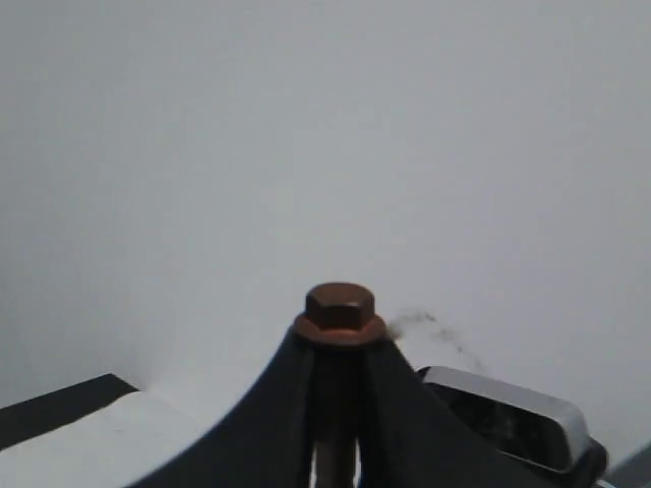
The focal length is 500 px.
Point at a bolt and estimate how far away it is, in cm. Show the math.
Location: (336, 305)
Opposite edges: (305, 306), (373, 306)
Apparent size = 373 − 305 = 68 px
Real size ≈ 1.5 cm
Distance = focal length × real size ÷ apparent size = 500 × 1.5 ÷ 68 = 11.0 cm
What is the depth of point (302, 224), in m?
0.510
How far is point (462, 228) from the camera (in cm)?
44.5
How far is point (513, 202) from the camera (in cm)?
42.5
